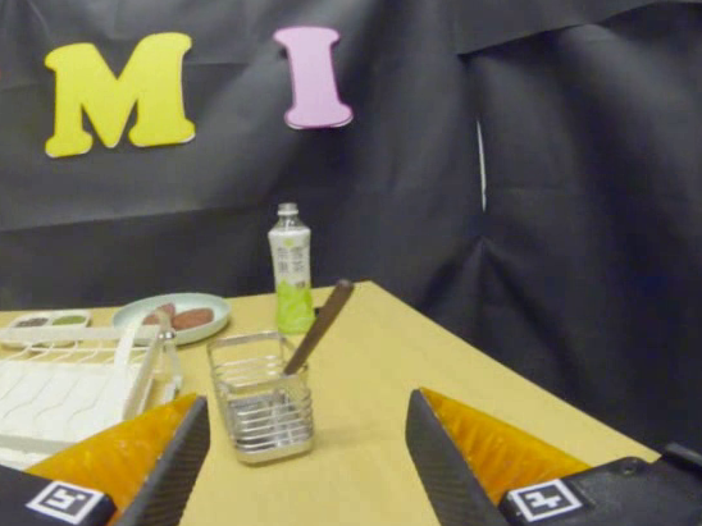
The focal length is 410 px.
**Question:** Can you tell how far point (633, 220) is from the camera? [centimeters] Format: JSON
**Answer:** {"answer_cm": 67.5}

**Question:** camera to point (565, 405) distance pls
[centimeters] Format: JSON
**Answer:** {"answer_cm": 38.1}

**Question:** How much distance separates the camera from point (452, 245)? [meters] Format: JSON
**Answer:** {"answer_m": 1.056}

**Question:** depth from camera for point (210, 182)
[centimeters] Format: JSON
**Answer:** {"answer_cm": 84.2}

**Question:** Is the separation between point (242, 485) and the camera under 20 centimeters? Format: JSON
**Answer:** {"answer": false}

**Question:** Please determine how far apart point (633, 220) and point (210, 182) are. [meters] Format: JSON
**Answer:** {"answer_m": 0.893}

